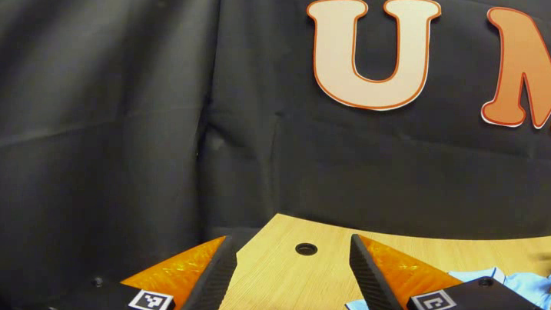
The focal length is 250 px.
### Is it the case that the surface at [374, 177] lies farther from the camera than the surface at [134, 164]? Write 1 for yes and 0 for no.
1

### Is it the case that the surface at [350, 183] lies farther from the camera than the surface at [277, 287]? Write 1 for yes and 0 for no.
1

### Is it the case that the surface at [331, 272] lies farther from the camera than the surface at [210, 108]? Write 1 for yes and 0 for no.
0

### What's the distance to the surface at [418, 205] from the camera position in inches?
22.3

